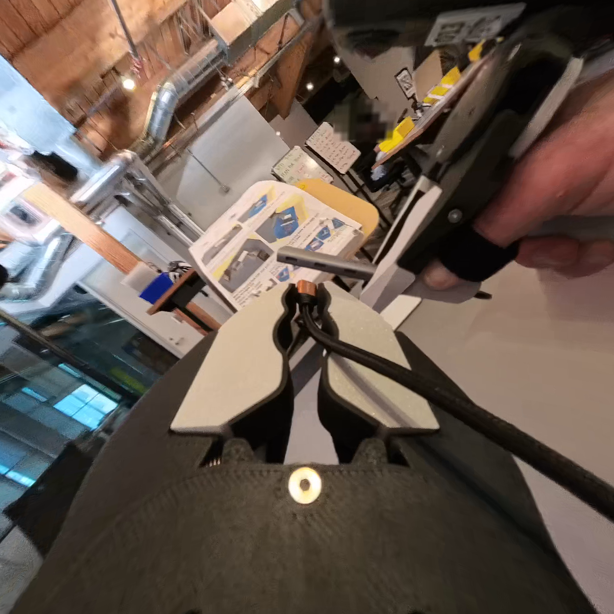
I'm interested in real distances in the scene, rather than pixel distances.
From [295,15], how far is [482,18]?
662.2cm

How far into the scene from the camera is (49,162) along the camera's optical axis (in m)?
2.635

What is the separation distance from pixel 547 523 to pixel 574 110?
0.259 metres

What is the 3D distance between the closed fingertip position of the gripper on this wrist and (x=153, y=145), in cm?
401.6

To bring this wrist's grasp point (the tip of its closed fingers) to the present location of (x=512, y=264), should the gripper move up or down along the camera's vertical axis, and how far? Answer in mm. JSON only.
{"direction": "up", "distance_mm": 52}

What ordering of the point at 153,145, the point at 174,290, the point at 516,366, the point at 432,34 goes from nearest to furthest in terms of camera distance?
the point at 432,34, the point at 516,366, the point at 174,290, the point at 153,145

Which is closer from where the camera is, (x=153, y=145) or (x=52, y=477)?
(x=52, y=477)

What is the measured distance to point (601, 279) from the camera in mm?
275

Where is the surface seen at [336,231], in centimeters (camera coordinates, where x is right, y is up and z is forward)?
(5.7, 14.7, 49.9)

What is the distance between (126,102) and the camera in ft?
10.964

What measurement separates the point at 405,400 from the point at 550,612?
0.126 ft

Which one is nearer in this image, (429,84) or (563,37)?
(563,37)

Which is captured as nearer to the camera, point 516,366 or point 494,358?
point 516,366

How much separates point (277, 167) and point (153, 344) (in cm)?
399.7

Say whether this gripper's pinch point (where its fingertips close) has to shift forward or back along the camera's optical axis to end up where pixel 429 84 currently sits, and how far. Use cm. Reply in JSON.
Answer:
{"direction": "forward", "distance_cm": 205.9}

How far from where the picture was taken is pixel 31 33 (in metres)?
2.122

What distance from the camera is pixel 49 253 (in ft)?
9.609

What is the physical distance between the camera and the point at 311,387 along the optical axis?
22.11 inches

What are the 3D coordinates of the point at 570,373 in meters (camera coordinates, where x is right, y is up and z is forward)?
(0.244, -0.061, 0.238)

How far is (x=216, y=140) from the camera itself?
4.320 metres

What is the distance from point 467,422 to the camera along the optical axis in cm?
6.4

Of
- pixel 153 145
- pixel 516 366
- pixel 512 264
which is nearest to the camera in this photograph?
pixel 516 366

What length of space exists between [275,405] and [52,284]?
15.571 ft

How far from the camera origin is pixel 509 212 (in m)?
0.108

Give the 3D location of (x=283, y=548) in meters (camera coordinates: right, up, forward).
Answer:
(-0.004, -0.039, 0.041)

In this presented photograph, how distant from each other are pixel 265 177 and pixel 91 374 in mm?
4106

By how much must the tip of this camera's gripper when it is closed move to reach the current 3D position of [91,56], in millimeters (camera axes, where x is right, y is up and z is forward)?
(-1904, 2207, 2137)
